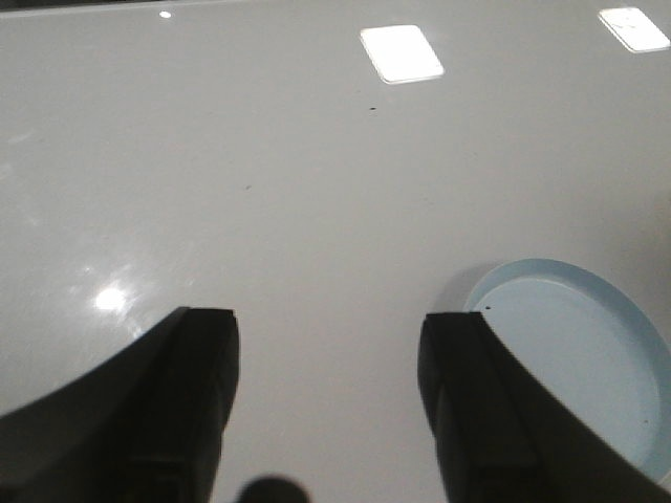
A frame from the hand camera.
Operator: What's the length of the vector from the plate at column 587, row 356 to pixel column 333, row 21?
[A] 43.9 cm
[B] 21.3 cm
[C] 187.2 cm
[D] 90.7 cm
Robot: [A]
Operator: Give the depth of the plate at column 587, row 356 relative to the camera.
[A] 42.9 cm
[B] 62.6 cm
Robot: [A]
Operator: Which of these two is further from the camera: pixel column 226, row 122, pixel column 333, row 21?
[A] pixel column 226, row 122
[B] pixel column 333, row 21
Robot: [B]
